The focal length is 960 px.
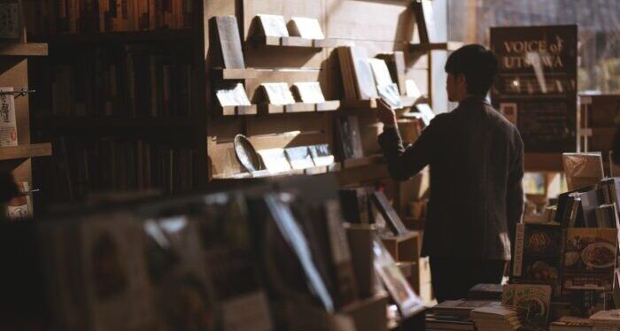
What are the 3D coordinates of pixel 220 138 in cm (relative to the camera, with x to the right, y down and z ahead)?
(-44, -13, 465)

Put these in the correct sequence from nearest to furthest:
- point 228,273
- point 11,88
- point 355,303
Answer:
point 228,273
point 355,303
point 11,88

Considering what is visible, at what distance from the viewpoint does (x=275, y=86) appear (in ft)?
16.3

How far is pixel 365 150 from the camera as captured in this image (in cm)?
602

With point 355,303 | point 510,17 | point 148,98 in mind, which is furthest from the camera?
point 510,17

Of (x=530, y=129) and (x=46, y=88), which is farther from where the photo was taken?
(x=530, y=129)

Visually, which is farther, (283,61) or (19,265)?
(283,61)

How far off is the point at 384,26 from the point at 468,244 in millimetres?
2335

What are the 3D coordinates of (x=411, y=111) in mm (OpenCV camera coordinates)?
(692, -372, 6523)

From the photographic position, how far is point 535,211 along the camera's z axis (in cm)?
660

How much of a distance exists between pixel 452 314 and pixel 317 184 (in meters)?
1.60

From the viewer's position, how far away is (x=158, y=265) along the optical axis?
158cm

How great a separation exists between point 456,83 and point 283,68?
1060 mm

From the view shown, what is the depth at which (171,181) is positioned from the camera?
491cm

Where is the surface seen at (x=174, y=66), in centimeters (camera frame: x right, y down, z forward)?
(-69, -50, 486)

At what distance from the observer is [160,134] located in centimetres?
518

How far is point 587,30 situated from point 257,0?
4210 mm

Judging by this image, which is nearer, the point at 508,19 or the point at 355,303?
the point at 355,303

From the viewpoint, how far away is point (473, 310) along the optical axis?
335 centimetres

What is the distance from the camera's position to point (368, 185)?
19.9 ft

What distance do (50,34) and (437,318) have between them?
3.00 metres

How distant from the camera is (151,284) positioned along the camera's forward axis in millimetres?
1563

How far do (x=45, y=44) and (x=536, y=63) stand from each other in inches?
141
